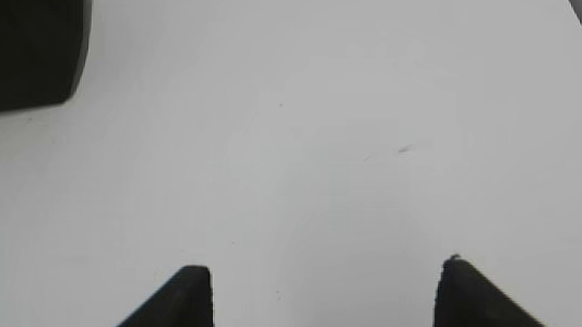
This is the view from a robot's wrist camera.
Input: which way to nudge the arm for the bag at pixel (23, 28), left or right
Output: left
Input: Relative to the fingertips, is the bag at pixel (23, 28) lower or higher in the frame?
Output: higher
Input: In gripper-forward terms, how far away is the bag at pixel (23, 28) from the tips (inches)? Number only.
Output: 9.1
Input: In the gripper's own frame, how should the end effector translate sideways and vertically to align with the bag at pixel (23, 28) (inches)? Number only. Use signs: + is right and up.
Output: (-6.8, 1.2)
